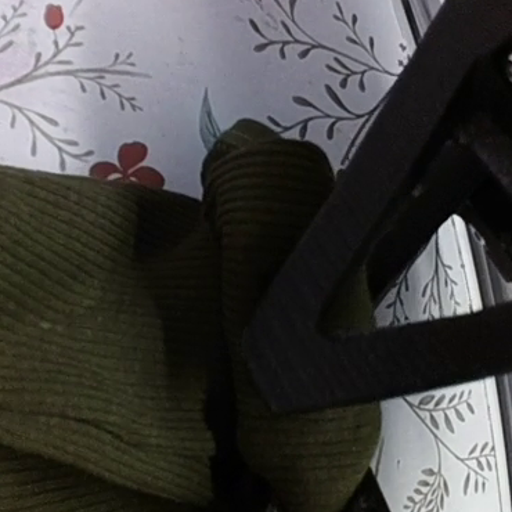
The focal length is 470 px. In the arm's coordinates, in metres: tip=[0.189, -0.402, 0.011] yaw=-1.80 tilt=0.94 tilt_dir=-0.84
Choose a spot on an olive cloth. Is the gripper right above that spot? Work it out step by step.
Olive cloth: pixel (58, 312)
Going straight down, the gripper lands at: (315, 485)
Gap right in the image: about -0.053 m
Gap up in the image: about 0.034 m
Image right, in the arm's axes = (cos(yaw), sin(yaw)) = (cos(-1.80), sin(-1.80)) = (-0.227, -0.974)
Image up, in the arm's axes = (-sin(yaw), cos(yaw)) = (0.974, -0.227)
Move = gap right * image right + gap up * image up = -0.053 * (-0.227, -0.974) + 0.034 * (0.974, -0.227) = (0.045, 0.044) m
Target = tip + move = (0.189, -0.402) + (0.045, 0.044) = (0.234, -0.358) m
Length of the move = sqrt(0.045^2 + 0.044^2) = 0.063 m
Lined up (within 0.02 m)? 0.063 >= 0.02, so no
